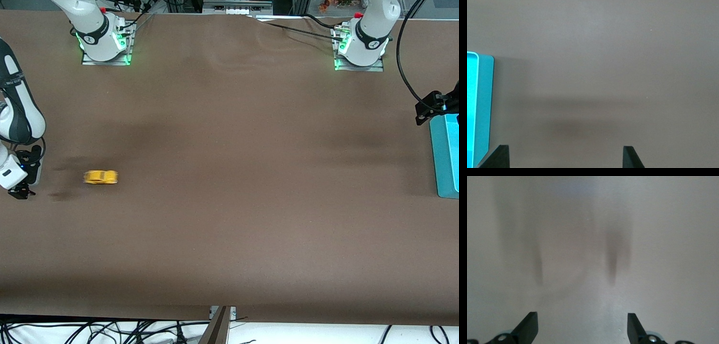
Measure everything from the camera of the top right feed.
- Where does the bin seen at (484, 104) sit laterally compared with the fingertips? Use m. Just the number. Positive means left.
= +0.239
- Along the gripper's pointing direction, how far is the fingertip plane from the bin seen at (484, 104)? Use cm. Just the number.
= 33.3
